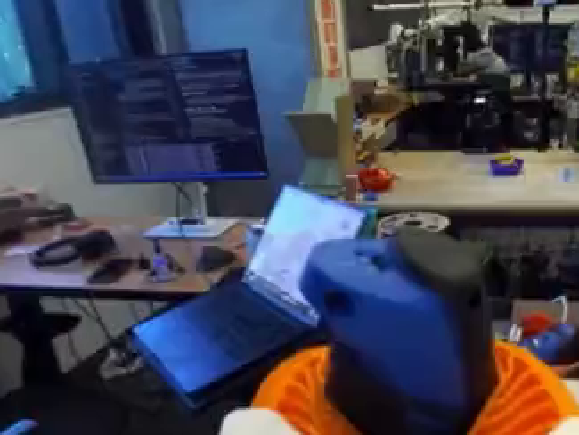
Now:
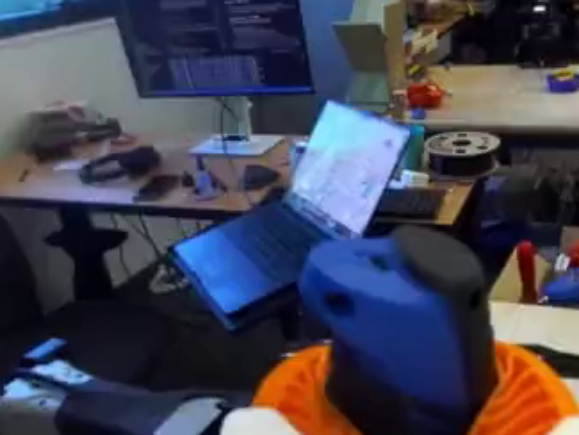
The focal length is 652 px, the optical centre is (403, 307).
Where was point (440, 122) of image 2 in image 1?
[391, 203]
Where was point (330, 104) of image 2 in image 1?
[287, 188]
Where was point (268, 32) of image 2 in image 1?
[224, 122]
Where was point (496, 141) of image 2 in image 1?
[445, 221]
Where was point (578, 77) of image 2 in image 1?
[518, 162]
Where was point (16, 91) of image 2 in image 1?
out of view
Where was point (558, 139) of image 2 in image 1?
[504, 219]
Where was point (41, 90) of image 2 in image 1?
out of view
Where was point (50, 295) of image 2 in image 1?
out of view
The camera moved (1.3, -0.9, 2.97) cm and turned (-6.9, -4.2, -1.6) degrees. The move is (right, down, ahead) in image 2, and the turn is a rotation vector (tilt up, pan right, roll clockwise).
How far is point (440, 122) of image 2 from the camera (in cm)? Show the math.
Match in image 1: (391, 203)
Lens distortion: small
Corrected for the turn = (391, 203) rotated by (6.9, 4.2, 1.6) degrees = (443, 121)
Disparity in x = 443 - 440 = 3 px, too small to triangulate
Depth ≈ 205.9 cm
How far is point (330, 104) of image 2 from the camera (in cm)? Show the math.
Match in image 1: (287, 188)
Lens distortion: small
Corrected for the turn = (287, 188) rotated by (6.9, 4.2, 1.6) degrees = (338, 104)
Disparity in x = 338 - 330 = 8 px, too small to triangulate
Depth ≈ 122.9 cm
